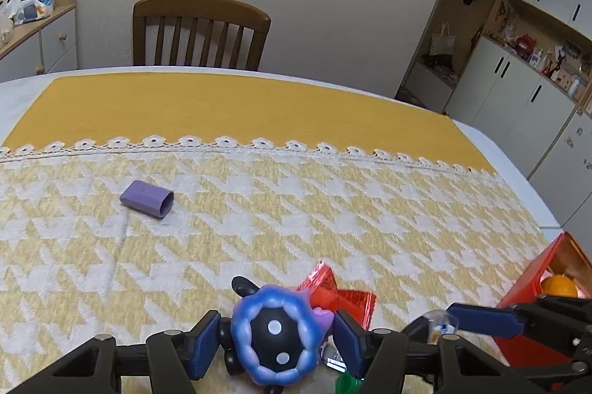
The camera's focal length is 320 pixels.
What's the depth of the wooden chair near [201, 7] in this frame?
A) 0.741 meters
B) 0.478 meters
A) 0.741 meters
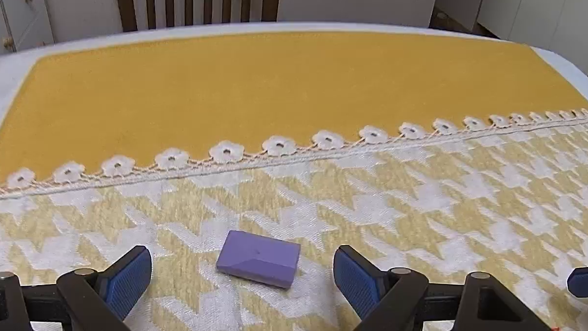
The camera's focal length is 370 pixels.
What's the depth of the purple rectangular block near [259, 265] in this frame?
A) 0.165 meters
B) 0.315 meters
A) 0.165 meters
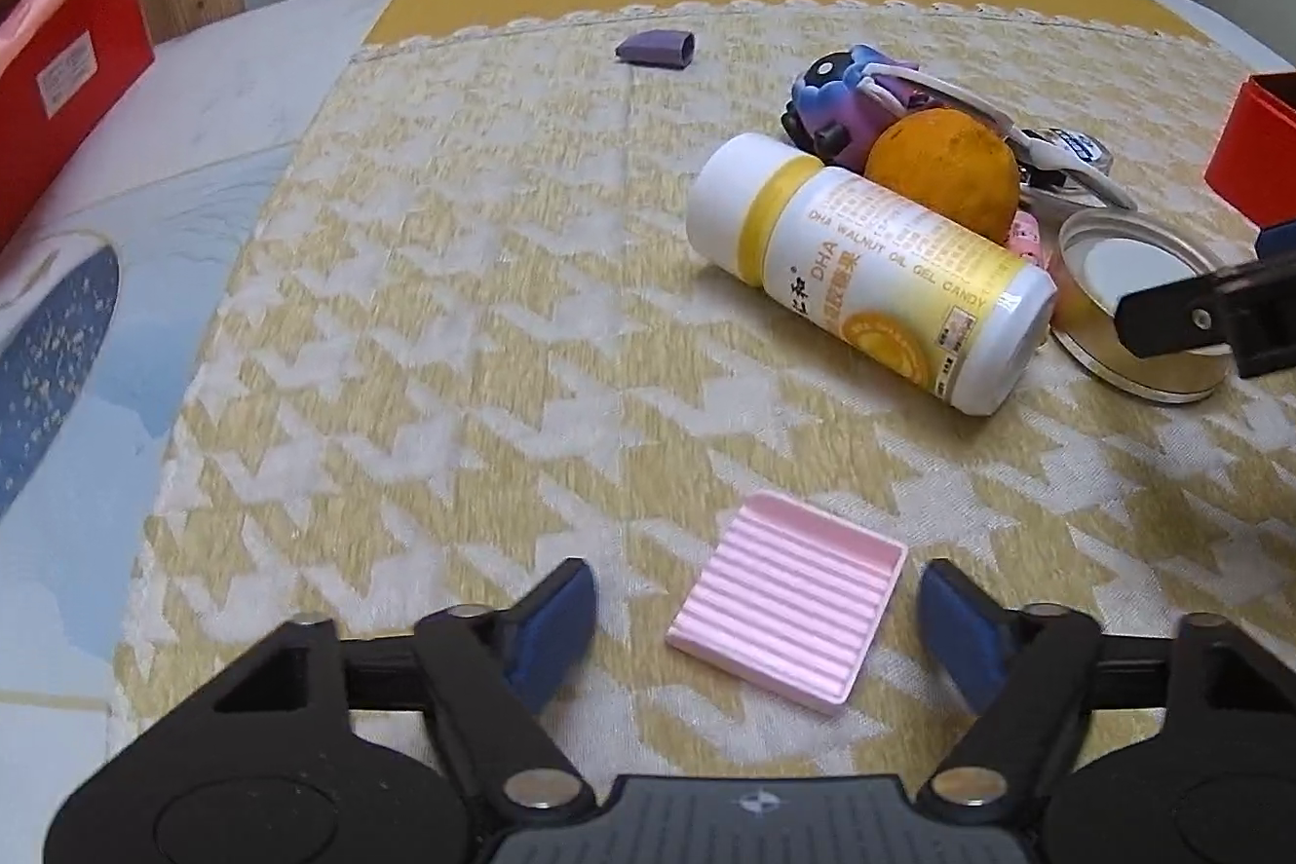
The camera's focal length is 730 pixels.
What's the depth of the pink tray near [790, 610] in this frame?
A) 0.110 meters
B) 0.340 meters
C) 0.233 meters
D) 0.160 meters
D) 0.160 meters
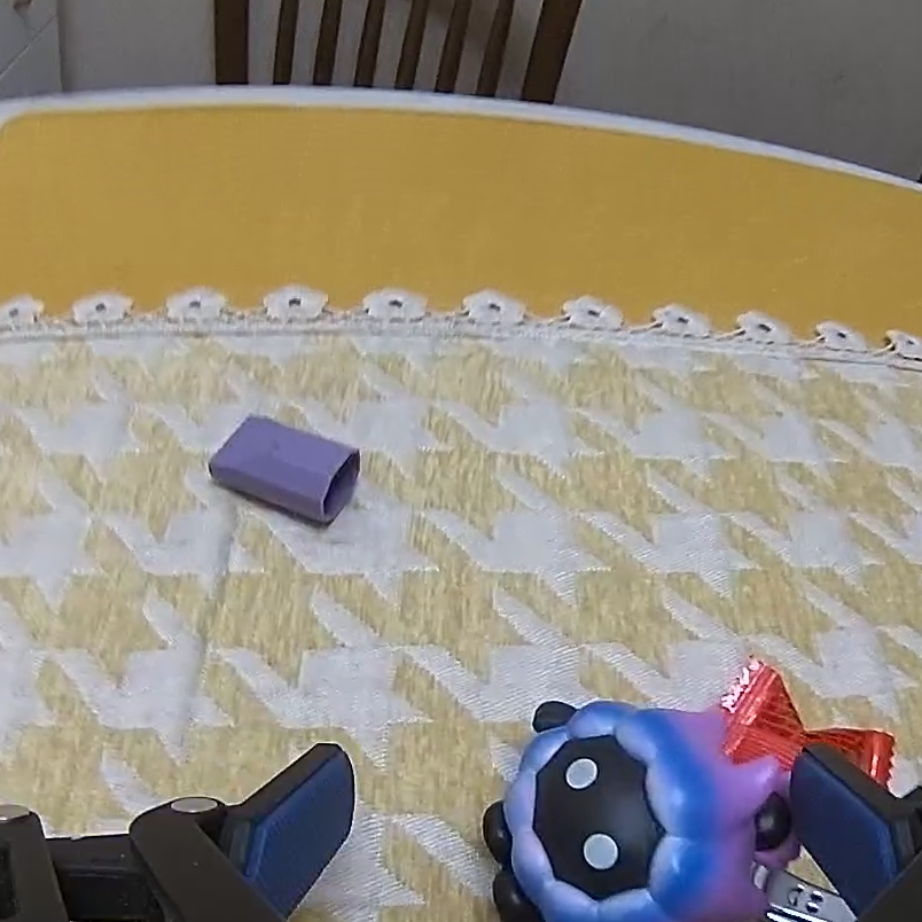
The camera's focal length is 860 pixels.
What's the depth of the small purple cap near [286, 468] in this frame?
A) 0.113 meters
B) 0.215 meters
B) 0.215 meters
